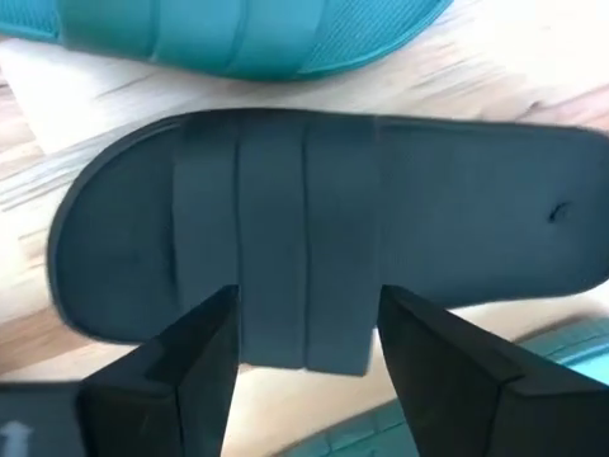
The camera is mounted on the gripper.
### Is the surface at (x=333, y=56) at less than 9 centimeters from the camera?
Nope.

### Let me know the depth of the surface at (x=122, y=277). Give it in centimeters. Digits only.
15.6

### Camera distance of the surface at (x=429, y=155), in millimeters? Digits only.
166

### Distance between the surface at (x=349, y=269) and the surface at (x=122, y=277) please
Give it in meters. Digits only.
0.089

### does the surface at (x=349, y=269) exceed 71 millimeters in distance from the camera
Yep.

